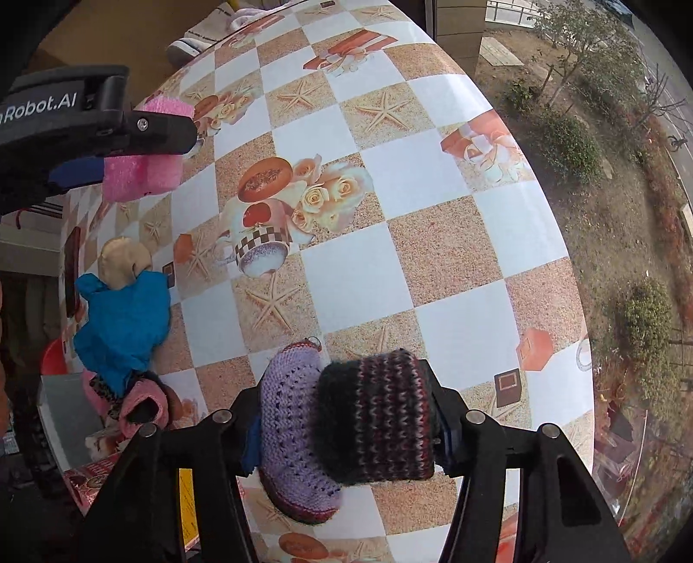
**Question:** distance camera point (412, 242)
(Unit: millimeters) No need to be exact.
**Answer:** 173

**Question:** What is the range offset of point (166, 384) behind point (372, 244)? (Unit: millimeters) No need to be exact.
**Answer:** 36

**Question:** i need the depth for point (353, 458)
(Unit: millimeters) No need to be exact.
**Answer:** 68

